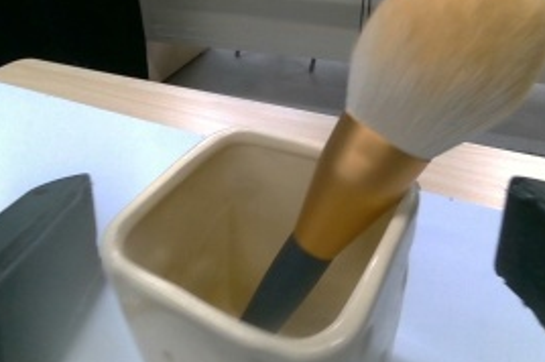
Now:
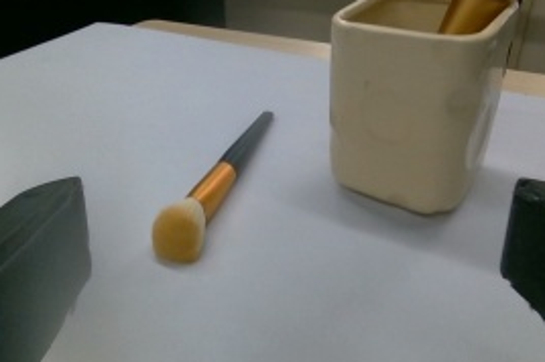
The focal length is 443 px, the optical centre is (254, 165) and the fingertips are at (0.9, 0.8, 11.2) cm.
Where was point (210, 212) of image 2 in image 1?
out of view
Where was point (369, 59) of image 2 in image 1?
[158, 331]
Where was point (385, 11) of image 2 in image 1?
[228, 159]
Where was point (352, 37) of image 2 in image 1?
[125, 289]
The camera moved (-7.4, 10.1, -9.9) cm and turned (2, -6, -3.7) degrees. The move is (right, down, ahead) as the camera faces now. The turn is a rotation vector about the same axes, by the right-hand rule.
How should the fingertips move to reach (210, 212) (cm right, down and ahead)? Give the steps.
In image 1: out of view, so can't triangulate
Depth by eye ~ 26.4 cm
Right of the camera = (x - centre x) * depth / focal length = (210 - 254) * 26.4 / 443 = -2.6 cm
Down from the camera = (y - centre y) * depth / focal length = (212 - 165) * 26.4 / 443 = 2.8 cm
From the fingertips = (right, down, depth) - fingertips = (-2.6, 2.8, 26.4) - (0.9, 0.8, 11.2) = (-3.5, 2.0, 15.2) cm
Between the fingers? no
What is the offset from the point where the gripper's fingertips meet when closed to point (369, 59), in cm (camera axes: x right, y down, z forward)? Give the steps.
In image 1: (158, 331)
Lens distortion: small
Corrected for the turn = (158, 331) rotated by (-2, 6, 3.7) degrees = (194, 341)
Disparity in y = 341 - 59 = 282 px
Pixels from centre = 341 - 165 = 176 px
Depth = (focal length * move down - pixels from centre * move ahead) / disparity = (443 * 10.1 - 176 * (-9.9)) / 282 = (4474.3 - (-1742.4)) / 282 = 6216.7 / 282 = 22.0 cm
Right of the camera = (x - centre x) * depth / focal length = (369 - 254) * 22.0 / 443 = 5.7 cm
Down from the camera = (y - centre y) * depth / focal length = (59 - 165) * 22.0 / 443 = -5.3 cm
From the fingertips = (right, down, depth) - fingertips = (5.7, -5.3, 22.0) - (0.9, 0.8, 11.2) = (4.8, -6.1, 10.8) cm
Between the fingers? no
